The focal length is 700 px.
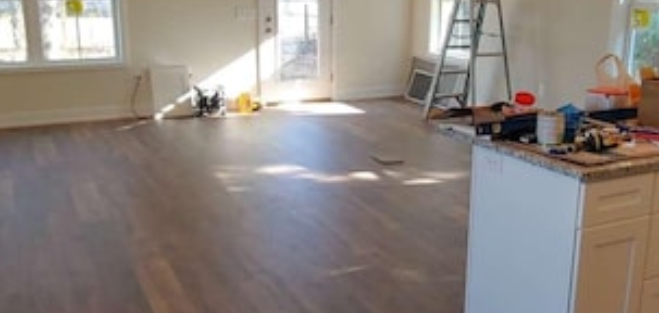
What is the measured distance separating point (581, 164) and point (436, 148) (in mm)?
3699

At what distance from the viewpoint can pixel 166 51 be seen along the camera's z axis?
7291 millimetres

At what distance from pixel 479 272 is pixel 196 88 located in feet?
17.0

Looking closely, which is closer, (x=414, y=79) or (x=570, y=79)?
(x=570, y=79)

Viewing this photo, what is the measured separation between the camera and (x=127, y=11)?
7.03 meters

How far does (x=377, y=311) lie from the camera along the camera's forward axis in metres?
3.05

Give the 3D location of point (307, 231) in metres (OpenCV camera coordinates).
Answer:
(-0.12, 0.43, 4.02)

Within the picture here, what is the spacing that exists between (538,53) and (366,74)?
8.07ft

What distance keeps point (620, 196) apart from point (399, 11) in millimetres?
6333

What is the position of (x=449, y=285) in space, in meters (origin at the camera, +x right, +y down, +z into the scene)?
(0.57, 0.62, 3.32)

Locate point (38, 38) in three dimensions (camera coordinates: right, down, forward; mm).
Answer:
(-2791, -1137, 6786)

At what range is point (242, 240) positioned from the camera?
12.8 ft

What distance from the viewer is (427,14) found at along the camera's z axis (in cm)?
813

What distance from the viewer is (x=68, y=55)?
6.96 m

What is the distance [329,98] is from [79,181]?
12.4 ft

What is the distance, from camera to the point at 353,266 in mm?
3544

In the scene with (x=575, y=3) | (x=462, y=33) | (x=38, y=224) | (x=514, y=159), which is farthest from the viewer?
(x=462, y=33)

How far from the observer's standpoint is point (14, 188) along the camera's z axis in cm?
488

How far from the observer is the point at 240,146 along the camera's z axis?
239 inches

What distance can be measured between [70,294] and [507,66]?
4.85 m

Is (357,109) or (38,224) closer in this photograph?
(38,224)

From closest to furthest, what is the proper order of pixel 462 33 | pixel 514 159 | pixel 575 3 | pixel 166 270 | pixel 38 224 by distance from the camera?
pixel 514 159
pixel 166 270
pixel 38 224
pixel 575 3
pixel 462 33

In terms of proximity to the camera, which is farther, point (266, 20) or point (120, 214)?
point (266, 20)
